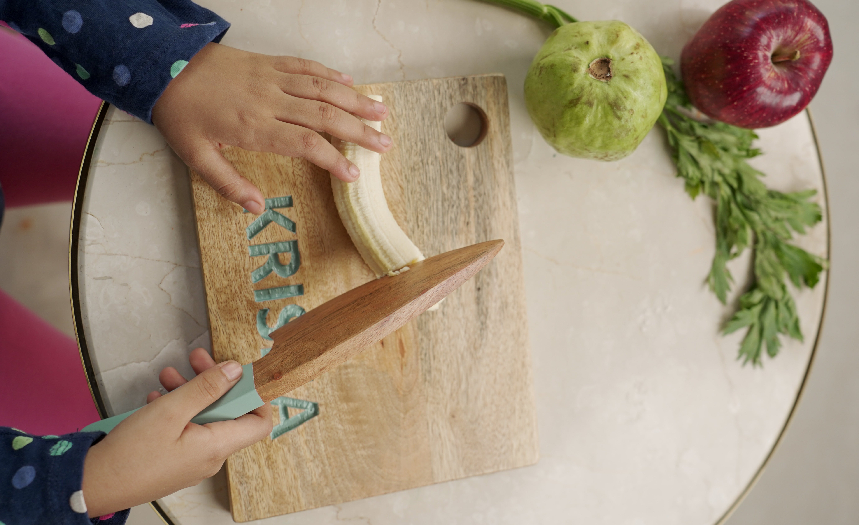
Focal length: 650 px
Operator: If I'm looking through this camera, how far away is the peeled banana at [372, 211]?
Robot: 0.423m
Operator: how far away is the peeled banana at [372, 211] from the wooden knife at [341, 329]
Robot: 0.091m
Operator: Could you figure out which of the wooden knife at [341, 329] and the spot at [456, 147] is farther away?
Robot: the spot at [456, 147]
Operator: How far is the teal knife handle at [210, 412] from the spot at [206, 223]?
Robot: 0.121m
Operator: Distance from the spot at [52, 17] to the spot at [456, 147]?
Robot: 0.256m
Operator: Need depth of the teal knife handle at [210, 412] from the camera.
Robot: 0.380m
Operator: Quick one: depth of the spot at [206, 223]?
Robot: 0.419m
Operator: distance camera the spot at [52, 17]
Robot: 0.372m
